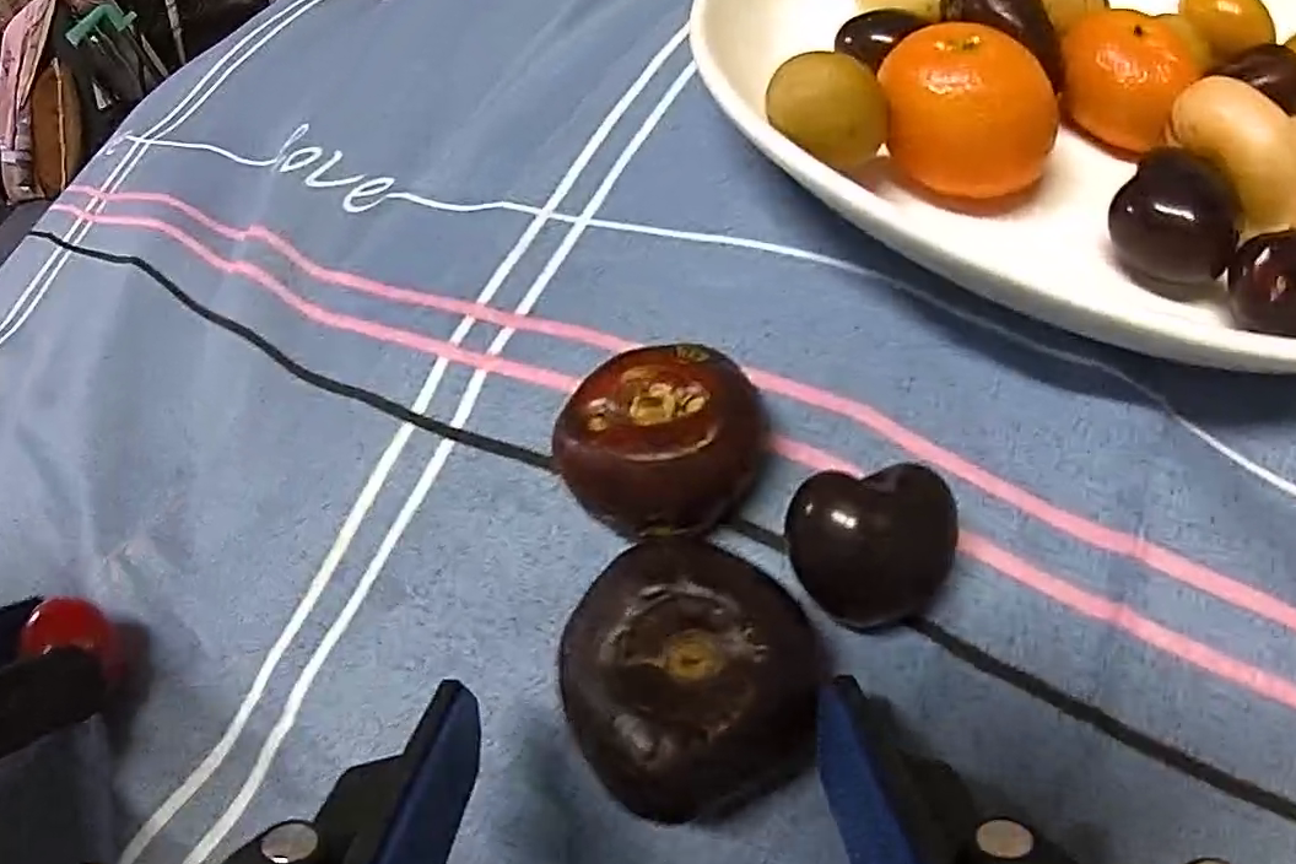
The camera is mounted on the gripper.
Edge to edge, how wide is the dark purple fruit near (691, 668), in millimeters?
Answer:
around 44 mm
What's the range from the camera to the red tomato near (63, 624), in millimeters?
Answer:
around 142 mm
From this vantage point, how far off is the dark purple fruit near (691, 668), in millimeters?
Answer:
around 119 mm
